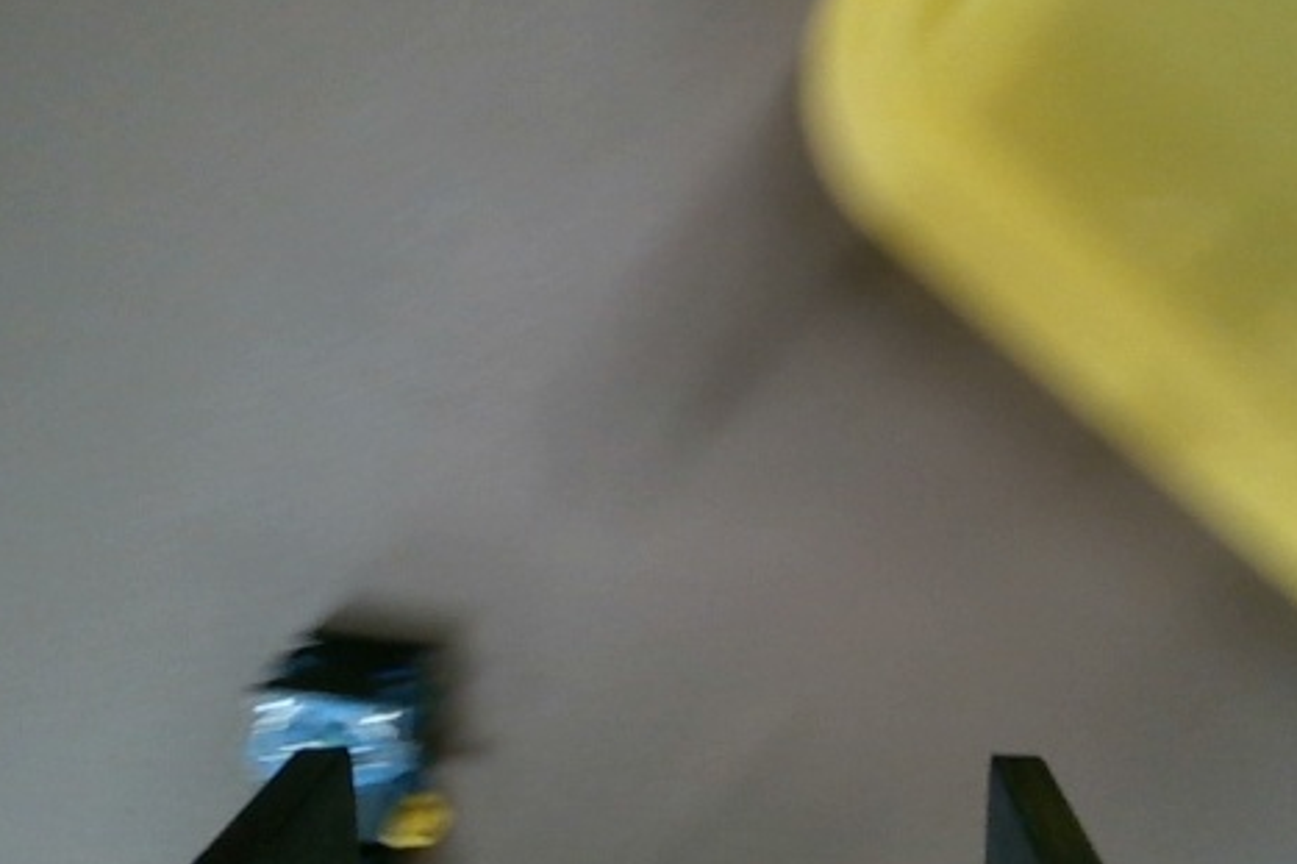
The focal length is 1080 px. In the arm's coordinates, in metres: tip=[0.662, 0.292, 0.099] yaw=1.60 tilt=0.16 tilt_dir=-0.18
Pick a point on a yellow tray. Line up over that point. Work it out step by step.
Yellow tray: pixel (1226, 62)
Spot straight below the gripper: (717, 528)
Error right in the picture ≈ 0.108 m
Error up in the picture ≈ 0.105 m
Picture right, in the arm's axes = (cos(yaw), sin(yaw)) = (cos(1.60), sin(1.60)) = (-0.029, 1.000)
Picture up, in the arm's axes = (-sin(yaw), cos(yaw)) = (-1.000, -0.029)
Move = error right · picture right + error up · picture up = 0.108 · (-0.029, 1.000) + 0.105 · (-1.000, -0.029) = (-0.108, 0.105) m
Goal = tip + move = (0.662, 0.292) + (-0.108, 0.105) = (0.554, 0.397) m
Distance to move = √((-0.108)² + 0.105²) = 0.151 m
Lined up before the move (within 0.02 m)? 0.151 ≥ 0.02, so no
